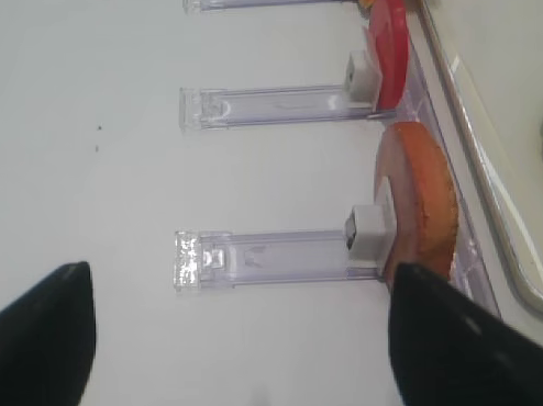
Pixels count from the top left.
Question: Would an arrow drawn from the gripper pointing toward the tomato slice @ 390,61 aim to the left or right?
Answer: right

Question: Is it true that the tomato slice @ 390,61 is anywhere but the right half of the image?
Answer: no

